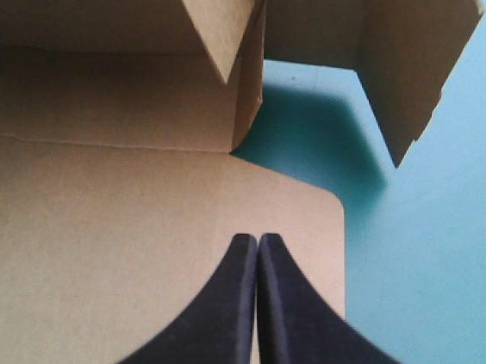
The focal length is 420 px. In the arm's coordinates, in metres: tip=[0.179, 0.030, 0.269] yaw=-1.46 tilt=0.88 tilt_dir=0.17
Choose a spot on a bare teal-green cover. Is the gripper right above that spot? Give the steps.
Bare teal-green cover: pixel (459, 251)
Spot straight below the gripper: (268, 339)
Gap right in the picture ≈ 0.139 m
Gap up in the picture ≈ 0.062 m
Picture right, in the arm's axes = (cos(yaw), sin(yaw)) = (cos(-1.46), sin(-1.46)) = (0.111, -0.994)
Picture up, in the arm's axes = (-sin(yaw), cos(yaw)) = (0.994, 0.111)
Move = gap right · picture right + gap up · picture up = 0.139 · (0.111, -0.994) + 0.062 · (0.994, 0.111) = (0.077, -0.131) m
Goal = tip + move = (0.179, 0.030) + (0.077, -0.131) = (0.256, -0.101) m
Distance to move = √(0.077² + (-0.131)²) = 0.152 m
Lined up (within 0.02 m)? 0.152 ≥ 0.02, so no
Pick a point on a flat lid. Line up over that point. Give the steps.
Flat lid: pixel (107, 251)
Spot straight below the gripper: (268, 339)
Gap right in the picture ≈ -0.118 m
Gap up in the picture ≈ 0.059 m
Picture right, in the arm's axes = (cos(yaw), sin(yaw)) = (cos(-1.46), sin(-1.46)) = (0.111, -0.994)
Picture up, in the arm's axes = (-sin(yaw), cos(yaw)) = (0.994, 0.111)
Move = gap right · picture right + gap up · picture up = -0.118 · (0.111, -0.994) + 0.059 · (0.994, 0.111) = (0.046, 0.124) m
Goal = tip + move = (0.179, 0.030) + (0.046, 0.124) = (0.225, 0.154) m
Distance to move = √(0.046² + 0.124²) = 0.132 m
Lined up already (within 0.02 m)? 0.132 ≥ 0.02, so no
